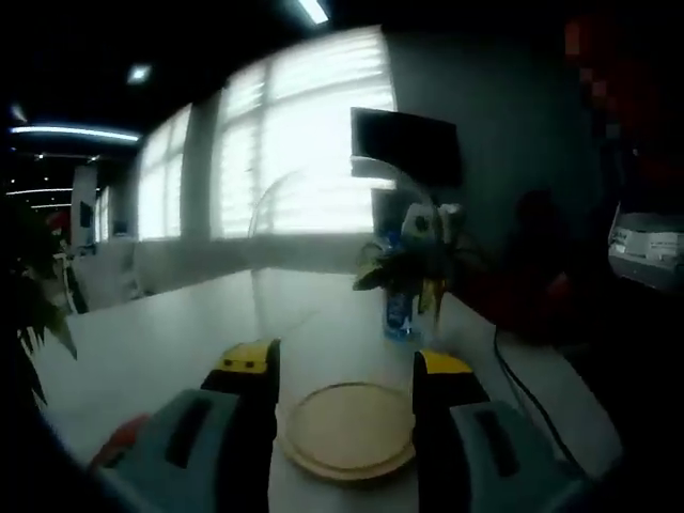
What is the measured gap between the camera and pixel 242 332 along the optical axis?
0.45 metres

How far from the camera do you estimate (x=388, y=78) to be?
1.36 metres

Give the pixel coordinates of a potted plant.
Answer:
(420, 257)

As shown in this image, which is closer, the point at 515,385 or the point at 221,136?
the point at 515,385

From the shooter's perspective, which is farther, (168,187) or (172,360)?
(168,187)

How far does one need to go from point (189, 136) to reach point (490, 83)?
10.187 feet

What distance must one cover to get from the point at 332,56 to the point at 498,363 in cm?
227.5

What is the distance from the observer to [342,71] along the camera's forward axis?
57.62 inches

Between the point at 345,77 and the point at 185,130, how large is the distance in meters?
2.13

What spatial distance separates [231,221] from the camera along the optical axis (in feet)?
6.00

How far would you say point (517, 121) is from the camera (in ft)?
3.37

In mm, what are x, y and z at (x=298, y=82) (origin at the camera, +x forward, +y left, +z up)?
(1585, 432, 1464)

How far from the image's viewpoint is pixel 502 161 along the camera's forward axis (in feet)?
3.70

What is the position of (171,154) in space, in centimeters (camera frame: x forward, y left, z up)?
(212.6, 233.4, 123.4)

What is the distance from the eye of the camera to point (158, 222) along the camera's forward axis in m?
2.23

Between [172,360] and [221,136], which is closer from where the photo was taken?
[172,360]

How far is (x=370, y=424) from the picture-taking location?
197mm

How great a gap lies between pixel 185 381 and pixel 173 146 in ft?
10.42
